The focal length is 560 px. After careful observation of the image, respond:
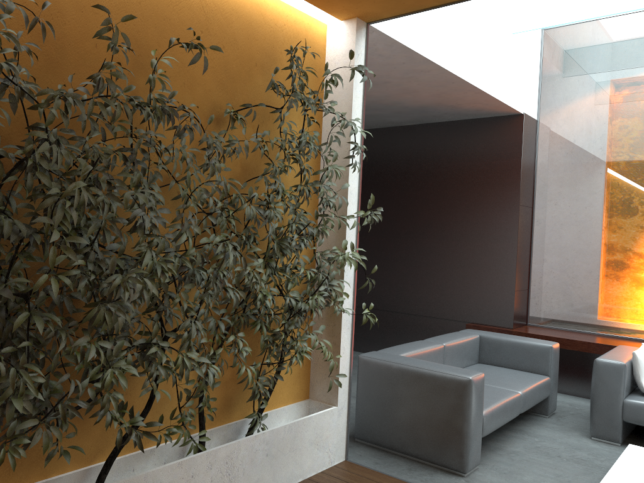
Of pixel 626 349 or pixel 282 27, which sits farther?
pixel 626 349

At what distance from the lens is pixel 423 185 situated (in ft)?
22.8

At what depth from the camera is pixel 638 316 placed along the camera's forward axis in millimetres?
5864

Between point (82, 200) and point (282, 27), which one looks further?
point (282, 27)

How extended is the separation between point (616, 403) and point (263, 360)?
293cm

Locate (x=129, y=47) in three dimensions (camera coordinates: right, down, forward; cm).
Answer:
(-82, -82, 236)

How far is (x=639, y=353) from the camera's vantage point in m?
4.45

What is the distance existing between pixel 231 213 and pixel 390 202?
4779 mm

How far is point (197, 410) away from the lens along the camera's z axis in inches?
123

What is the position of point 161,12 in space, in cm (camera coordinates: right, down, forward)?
(-81, -116, 283)

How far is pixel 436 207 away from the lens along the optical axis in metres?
6.82

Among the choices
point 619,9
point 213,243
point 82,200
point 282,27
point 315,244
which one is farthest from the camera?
point 619,9

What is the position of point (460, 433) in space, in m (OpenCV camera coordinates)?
(0.91, 1.26, 3.66)

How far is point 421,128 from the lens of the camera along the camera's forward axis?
6.99 meters

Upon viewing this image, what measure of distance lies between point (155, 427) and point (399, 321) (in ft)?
15.1

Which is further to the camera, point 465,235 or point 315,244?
point 465,235

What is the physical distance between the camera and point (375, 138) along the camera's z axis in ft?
24.3

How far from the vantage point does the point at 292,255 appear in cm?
369

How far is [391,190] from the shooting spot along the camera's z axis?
23.7 ft

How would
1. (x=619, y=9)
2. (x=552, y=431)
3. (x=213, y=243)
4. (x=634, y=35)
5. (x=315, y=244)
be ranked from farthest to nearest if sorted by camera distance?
(x=634, y=35), (x=619, y=9), (x=552, y=431), (x=315, y=244), (x=213, y=243)

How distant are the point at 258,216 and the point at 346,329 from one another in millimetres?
999

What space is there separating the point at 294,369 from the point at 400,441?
0.94 meters

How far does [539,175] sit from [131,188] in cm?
531
